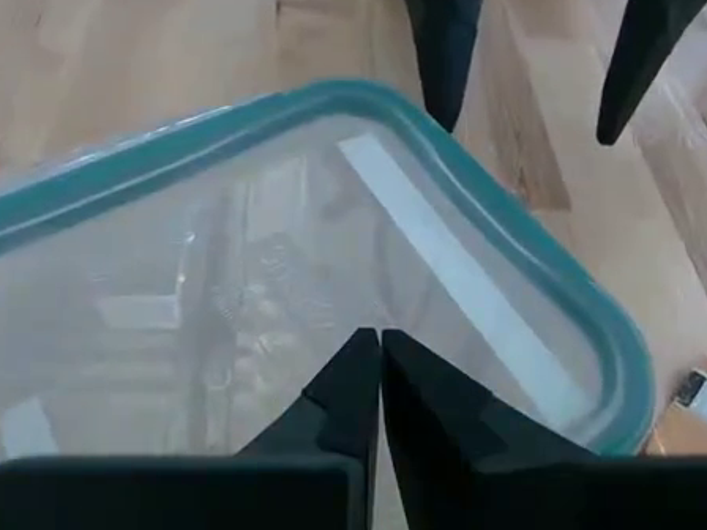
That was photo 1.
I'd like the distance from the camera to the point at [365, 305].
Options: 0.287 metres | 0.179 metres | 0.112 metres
0.179 metres
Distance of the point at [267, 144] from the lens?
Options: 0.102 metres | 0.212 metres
0.212 metres
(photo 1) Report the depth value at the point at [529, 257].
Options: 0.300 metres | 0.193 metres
0.193 metres
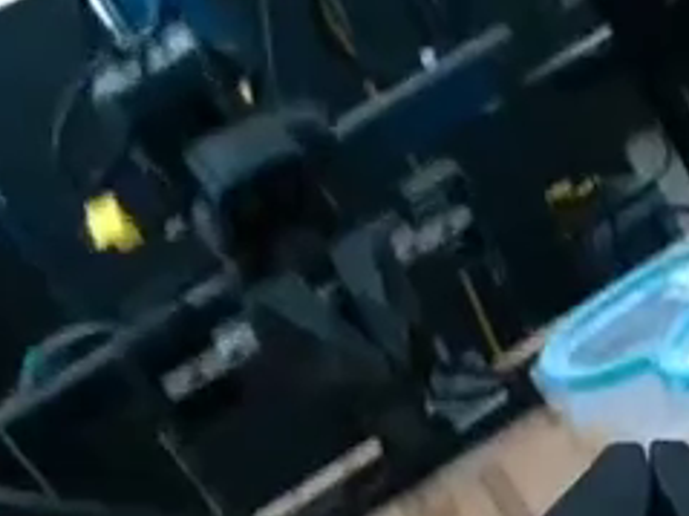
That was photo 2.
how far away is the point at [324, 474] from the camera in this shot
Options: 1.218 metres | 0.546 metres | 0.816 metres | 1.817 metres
0.816 metres
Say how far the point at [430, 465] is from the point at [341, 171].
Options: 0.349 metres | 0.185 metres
0.349 metres
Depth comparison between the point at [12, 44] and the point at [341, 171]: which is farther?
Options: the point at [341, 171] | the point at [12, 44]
the point at [12, 44]
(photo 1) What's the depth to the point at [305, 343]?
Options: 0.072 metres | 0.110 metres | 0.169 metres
0.169 metres
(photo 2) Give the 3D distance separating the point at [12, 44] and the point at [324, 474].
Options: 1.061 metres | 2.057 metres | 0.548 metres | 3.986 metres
2.057 metres
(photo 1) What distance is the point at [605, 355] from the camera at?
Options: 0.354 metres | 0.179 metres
0.179 metres
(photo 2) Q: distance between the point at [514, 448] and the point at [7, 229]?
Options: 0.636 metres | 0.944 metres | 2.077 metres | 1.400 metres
2.077 metres
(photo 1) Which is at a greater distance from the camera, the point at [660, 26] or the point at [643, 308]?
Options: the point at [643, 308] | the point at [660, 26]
the point at [643, 308]
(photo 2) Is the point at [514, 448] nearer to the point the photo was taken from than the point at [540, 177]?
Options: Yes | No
Yes
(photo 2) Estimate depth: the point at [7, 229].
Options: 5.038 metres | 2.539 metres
2.539 metres
